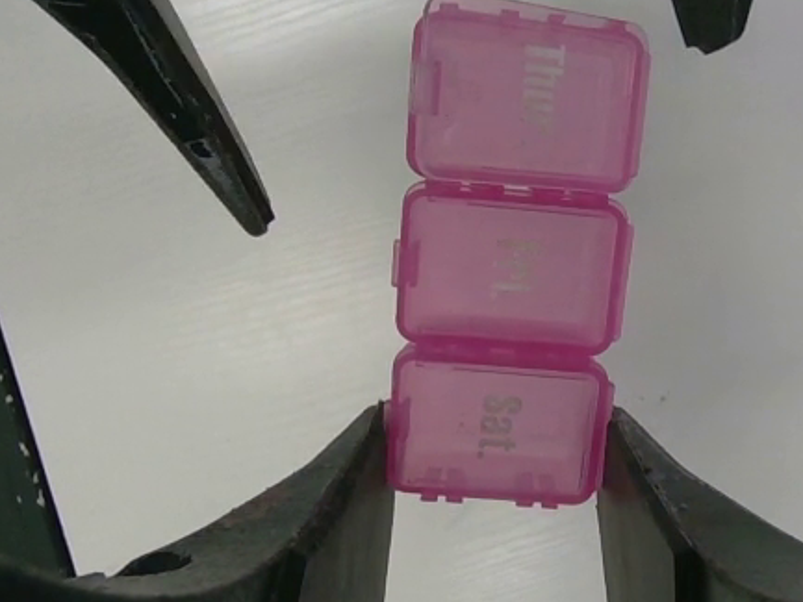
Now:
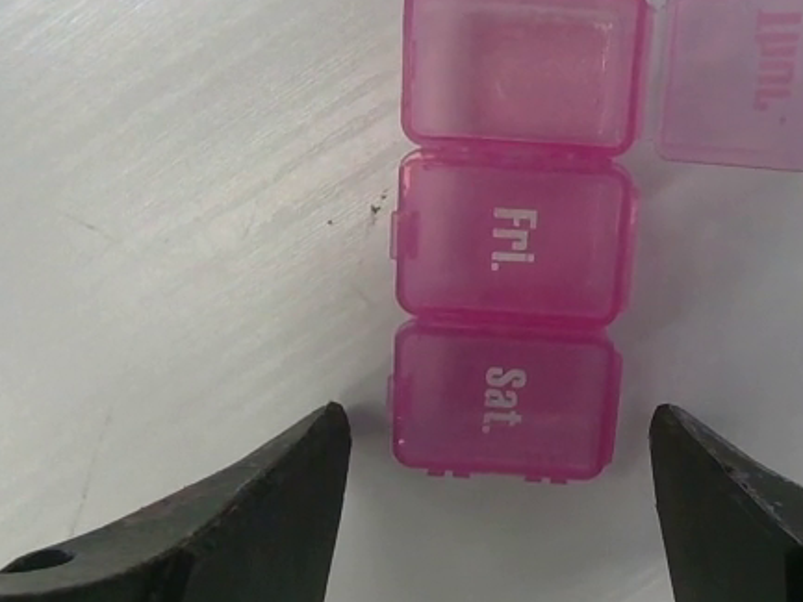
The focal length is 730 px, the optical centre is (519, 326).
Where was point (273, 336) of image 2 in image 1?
hidden
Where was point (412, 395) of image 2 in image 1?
moved
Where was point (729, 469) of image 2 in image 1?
on the gripper
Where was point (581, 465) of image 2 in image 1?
moved
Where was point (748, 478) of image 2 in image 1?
on the gripper
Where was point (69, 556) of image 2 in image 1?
on the gripper
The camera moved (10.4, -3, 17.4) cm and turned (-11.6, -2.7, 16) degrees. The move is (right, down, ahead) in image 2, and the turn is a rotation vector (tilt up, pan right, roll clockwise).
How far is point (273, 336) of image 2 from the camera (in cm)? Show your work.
Same point in image 1: hidden, so can't triangulate
Estimated depth: about 14.6 cm
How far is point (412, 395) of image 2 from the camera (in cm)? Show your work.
Same point in image 1: it moved, so can't triangulate
Estimated depth: about 12.6 cm
